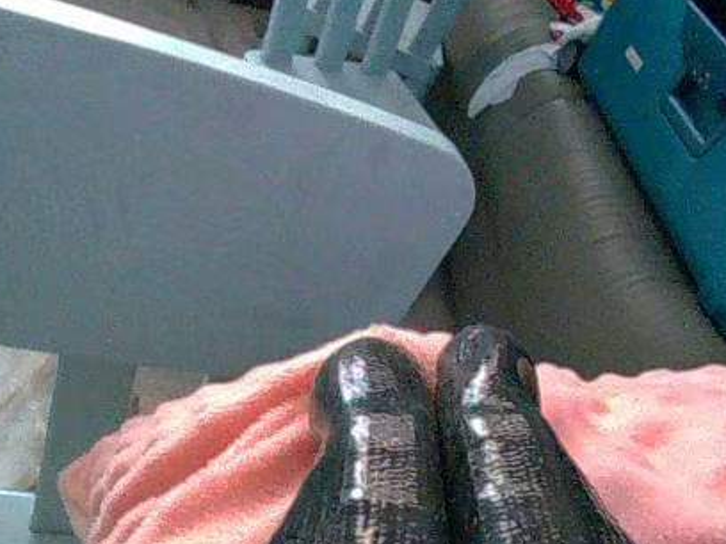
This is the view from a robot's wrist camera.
From where this photo was taken, how far away is the spot at pixel 536,47? In mm, please. 1182
the spot at pixel 547,232 further from lens than the spot at pixel 310,143 Yes
Work out how far the spot at pixel 411,100 is from the camera's viewpoint. In mm, please. 1218
What depth does the camera see the spot at pixel 95,473 at? In mm, please. 160
